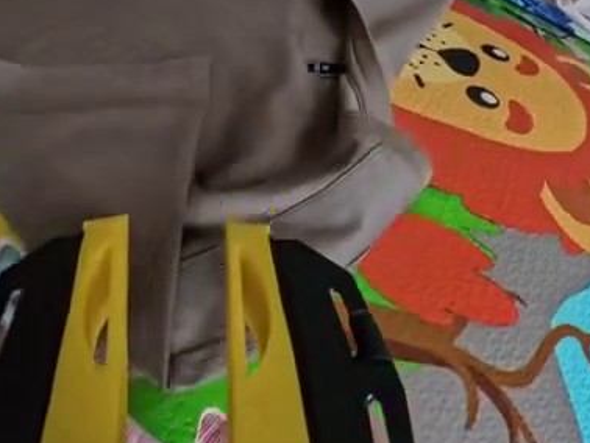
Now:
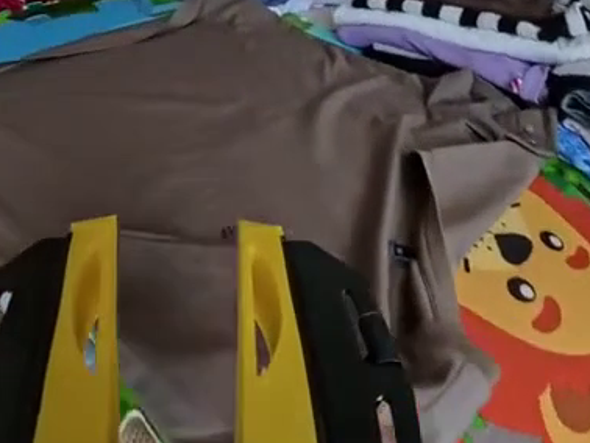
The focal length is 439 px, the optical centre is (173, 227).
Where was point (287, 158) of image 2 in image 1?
[195, 11]
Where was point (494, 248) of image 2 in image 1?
[441, 63]
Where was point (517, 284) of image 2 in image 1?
[476, 92]
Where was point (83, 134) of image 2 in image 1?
out of view
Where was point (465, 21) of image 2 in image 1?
out of view
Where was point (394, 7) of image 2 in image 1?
out of view
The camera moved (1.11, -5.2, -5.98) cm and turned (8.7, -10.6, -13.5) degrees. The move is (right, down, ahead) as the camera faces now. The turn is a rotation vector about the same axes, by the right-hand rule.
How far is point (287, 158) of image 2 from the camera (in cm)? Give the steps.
Same point in image 1: (195, 11)
Lens distortion: too large to triangulate
Depth by eye ≈ 45.9 cm
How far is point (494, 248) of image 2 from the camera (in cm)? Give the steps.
Same point in image 1: (441, 63)
Lens distortion: too large to triangulate
Depth by eye ≈ 35.4 cm
